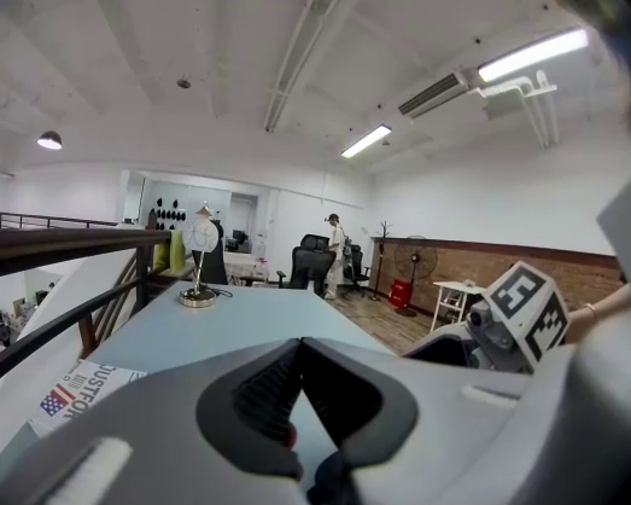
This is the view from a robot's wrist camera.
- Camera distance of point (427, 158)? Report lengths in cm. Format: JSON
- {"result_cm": 322.0}
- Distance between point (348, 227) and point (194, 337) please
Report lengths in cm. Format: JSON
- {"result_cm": 435.2}
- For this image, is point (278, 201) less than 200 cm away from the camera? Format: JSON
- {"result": false}
